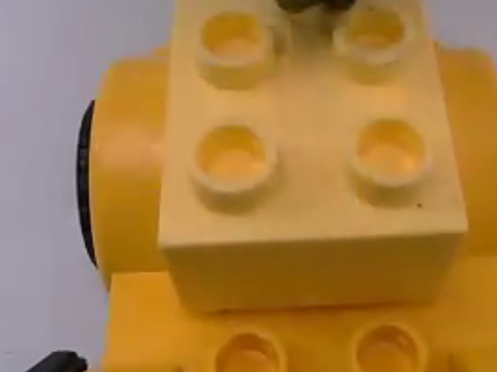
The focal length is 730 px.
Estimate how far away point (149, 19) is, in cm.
15.4
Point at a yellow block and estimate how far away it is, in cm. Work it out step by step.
Pixel: (310, 187)
Opposite edges: (163, 153), (450, 139)
Size in the image = sqrt((450 - 163)^2 + (153 - 139)^2) = 287 px
Physical size ≈ 3.3 cm
Depth = focal length * physical size / size in the image = 730 * 3.3 / 287 = 8.4 cm
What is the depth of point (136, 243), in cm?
9.4
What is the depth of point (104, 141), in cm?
9.5
